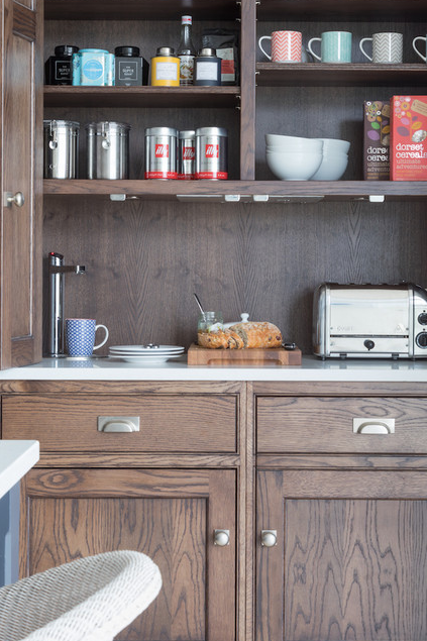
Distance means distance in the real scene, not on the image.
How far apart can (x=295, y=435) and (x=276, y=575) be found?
1.17 feet

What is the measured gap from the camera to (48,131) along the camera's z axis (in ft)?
8.53

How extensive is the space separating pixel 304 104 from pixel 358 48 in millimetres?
234

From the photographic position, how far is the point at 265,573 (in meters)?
2.37

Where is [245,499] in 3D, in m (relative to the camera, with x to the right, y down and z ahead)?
(0.08, 0.45, 2.37)

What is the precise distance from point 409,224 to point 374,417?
731 millimetres

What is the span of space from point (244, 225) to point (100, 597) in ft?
6.86

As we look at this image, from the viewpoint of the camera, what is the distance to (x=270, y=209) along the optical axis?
2.82 metres

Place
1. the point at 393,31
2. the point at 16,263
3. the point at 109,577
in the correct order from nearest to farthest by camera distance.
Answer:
the point at 109,577
the point at 16,263
the point at 393,31

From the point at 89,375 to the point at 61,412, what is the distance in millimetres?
125

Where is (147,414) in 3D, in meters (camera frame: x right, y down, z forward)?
(-0.17, 0.24, 2.37)

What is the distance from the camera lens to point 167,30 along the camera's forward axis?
2.79 metres

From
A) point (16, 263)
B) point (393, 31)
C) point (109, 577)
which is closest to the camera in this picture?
point (109, 577)

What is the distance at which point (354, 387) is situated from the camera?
2349 mm

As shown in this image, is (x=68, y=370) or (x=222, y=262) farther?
(x=222, y=262)

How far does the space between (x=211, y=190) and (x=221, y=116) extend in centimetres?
45

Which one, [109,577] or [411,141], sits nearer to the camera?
[109,577]

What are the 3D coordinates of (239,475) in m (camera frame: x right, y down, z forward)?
(0.07, 0.39, 2.36)

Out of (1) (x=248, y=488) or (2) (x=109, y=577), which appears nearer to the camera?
(2) (x=109, y=577)

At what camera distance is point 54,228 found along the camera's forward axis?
112 inches

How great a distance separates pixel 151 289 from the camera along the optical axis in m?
2.84

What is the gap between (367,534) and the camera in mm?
2368

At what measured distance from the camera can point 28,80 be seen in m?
2.39
